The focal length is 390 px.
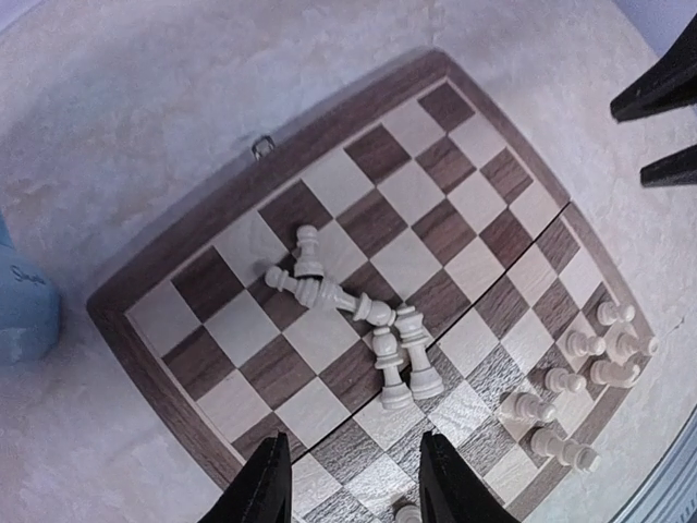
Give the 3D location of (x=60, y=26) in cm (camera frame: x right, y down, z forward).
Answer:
(-26.0, -21.1, 23.0)

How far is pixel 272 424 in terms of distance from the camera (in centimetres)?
18.9

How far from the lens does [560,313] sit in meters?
0.22

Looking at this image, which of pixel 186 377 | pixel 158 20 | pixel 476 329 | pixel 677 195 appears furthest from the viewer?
pixel 677 195

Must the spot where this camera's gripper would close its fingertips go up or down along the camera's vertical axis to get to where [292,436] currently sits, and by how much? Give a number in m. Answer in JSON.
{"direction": "down", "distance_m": 0.042}

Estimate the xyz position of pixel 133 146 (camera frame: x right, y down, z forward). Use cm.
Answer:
(-14.7, -7.9, 22.6)

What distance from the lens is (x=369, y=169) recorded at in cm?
21.9

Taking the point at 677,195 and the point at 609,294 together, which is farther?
the point at 677,195

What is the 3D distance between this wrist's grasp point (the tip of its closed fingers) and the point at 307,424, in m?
0.11

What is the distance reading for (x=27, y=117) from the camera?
0.709ft

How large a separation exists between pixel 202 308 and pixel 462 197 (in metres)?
0.16

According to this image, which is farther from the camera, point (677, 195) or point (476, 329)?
point (677, 195)

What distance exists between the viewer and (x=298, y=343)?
7.81 inches

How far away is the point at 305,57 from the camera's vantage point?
253 millimetres

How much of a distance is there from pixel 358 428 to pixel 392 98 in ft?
0.65

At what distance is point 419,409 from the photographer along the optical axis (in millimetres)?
201

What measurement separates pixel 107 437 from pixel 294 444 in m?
0.13

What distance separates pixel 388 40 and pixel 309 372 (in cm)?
24.5

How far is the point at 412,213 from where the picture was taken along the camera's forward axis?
0.716 feet

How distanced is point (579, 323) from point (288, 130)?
0.23 meters

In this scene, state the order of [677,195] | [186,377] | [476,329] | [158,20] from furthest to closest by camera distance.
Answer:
[677,195]
[158,20]
[476,329]
[186,377]

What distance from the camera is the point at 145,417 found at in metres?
0.20

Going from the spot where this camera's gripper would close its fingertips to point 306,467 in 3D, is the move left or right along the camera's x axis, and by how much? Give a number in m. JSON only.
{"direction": "left", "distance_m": 0.025}

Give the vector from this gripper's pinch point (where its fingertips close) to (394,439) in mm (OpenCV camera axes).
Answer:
(24, 47, 102)

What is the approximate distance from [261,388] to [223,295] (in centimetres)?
5.3

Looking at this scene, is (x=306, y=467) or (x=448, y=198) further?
(x=448, y=198)

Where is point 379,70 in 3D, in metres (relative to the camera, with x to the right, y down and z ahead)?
(0.022, -0.141, 0.259)
